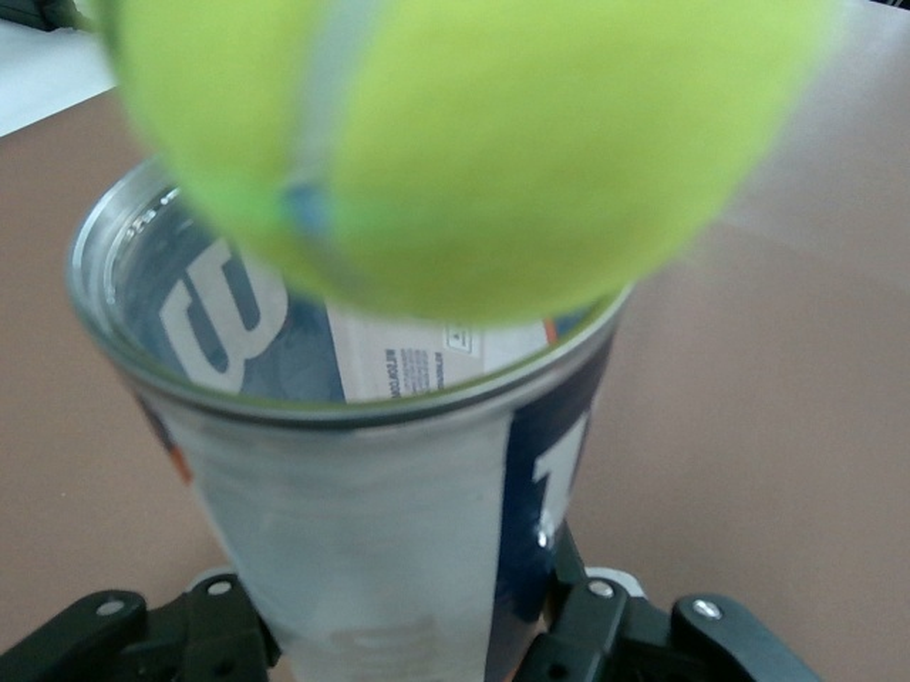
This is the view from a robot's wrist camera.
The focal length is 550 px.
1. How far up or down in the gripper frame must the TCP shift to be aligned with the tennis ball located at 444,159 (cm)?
9.7 cm up
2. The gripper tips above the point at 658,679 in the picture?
yes
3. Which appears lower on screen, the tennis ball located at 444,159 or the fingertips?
the fingertips
